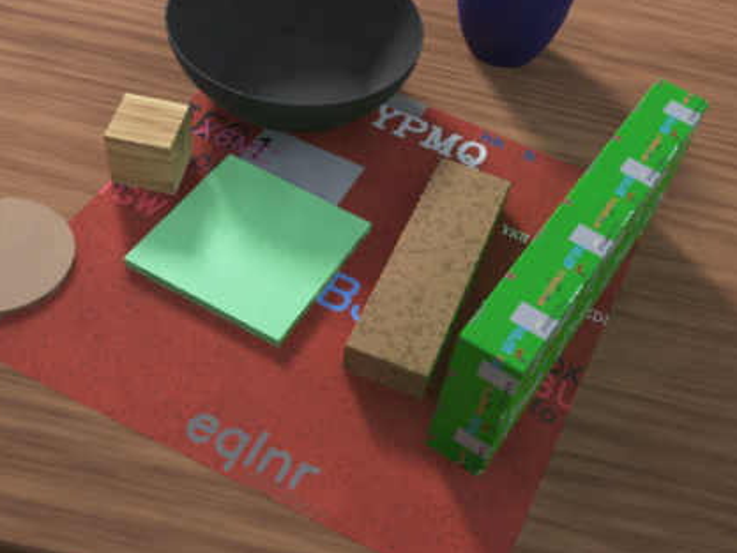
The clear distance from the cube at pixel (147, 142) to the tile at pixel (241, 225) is 11 mm.
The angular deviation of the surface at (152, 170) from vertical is 0°.
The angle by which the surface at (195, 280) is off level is 0°.
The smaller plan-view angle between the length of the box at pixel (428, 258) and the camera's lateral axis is 68°.
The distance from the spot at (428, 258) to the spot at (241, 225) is 120 mm.
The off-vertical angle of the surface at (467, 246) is 90°.
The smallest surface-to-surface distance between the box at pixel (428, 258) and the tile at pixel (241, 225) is 24 mm.
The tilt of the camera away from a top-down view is 39°.
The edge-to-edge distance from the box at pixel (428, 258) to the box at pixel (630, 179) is 16 mm.
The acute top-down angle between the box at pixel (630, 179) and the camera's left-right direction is 56°.
